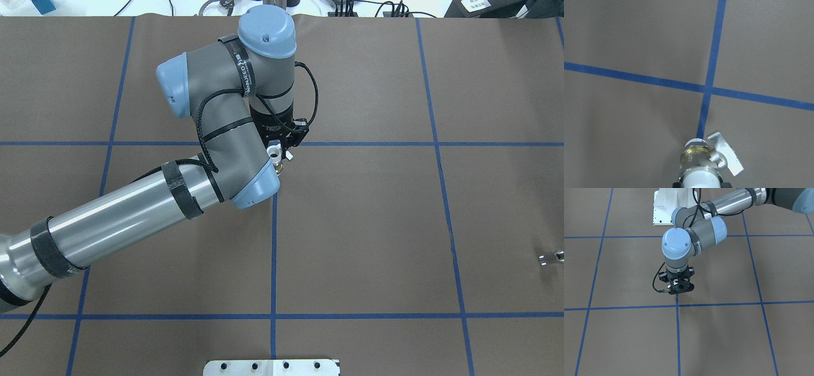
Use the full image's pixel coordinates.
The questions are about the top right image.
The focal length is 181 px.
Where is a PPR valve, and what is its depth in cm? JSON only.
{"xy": [700, 159], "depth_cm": 16.9}
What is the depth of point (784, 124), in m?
0.241
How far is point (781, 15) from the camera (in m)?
0.224
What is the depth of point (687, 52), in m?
0.230
